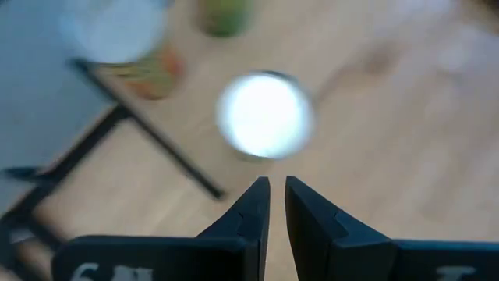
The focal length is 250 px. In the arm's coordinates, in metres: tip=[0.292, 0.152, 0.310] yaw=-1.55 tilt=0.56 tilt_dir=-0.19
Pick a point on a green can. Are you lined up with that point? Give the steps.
Green can: at (224, 14)
Spot straight below the gripper: (234, 191)
Offset right in the image ≈ -0.024 m
Offset up in the image ≈ 0.176 m
Image right, in the arm's axes = (cos(yaw), sin(yaw)) = (cos(-1.55), sin(-1.55)) = (0.021, -1.000)
Image up, in the arm's axes = (-sin(yaw), cos(yaw)) = (1.000, 0.021)
Move = offset right × image right + offset up × image up = -0.024 × (0.021, -1.000) + 0.176 × (1.000, 0.021) = (0.175, 0.028) m
Goal = tip + move = (0.292, 0.152) + (0.175, 0.028) = (0.467, 0.180) m
Length of the move = √(0.175² + 0.028²) = 0.177 m
Lined up (within 0.02 m)? 0.177 ≥ 0.02, so no
